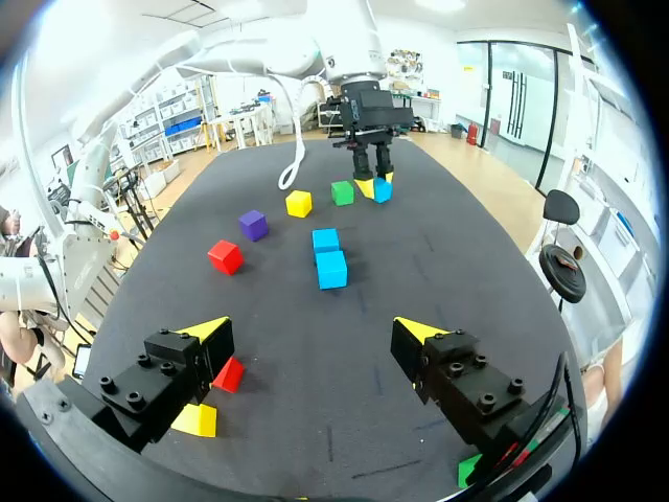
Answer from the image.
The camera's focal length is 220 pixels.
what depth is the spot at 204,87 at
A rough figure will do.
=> 3012 millimetres
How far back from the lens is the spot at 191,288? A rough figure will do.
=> 253 millimetres
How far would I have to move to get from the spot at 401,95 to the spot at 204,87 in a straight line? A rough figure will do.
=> 3744 millimetres
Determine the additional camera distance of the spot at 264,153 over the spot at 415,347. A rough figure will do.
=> 544 millimetres
